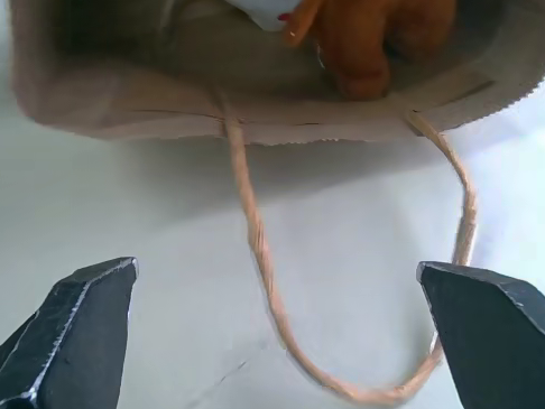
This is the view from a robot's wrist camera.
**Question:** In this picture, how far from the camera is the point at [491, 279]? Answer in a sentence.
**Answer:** Measured from the camera, the point at [491, 279] is 81 mm away.

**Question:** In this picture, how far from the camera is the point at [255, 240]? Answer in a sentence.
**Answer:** Measured from the camera, the point at [255, 240] is 157 mm away.

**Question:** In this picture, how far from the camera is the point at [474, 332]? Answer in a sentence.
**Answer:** Measured from the camera, the point at [474, 332] is 84 mm away.

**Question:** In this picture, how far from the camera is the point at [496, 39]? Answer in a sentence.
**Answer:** Measured from the camera, the point at [496, 39] is 185 mm away.

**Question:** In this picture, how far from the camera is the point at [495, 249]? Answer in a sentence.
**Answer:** Measured from the camera, the point at [495, 249] is 160 mm away.

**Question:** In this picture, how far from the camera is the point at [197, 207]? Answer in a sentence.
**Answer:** Measured from the camera, the point at [197, 207] is 166 mm away.

